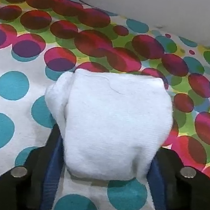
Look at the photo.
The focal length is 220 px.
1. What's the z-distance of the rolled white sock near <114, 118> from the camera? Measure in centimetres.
I'd estimate 9.4 centimetres.
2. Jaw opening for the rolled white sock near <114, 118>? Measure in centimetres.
My estimate is 5.4 centimetres.
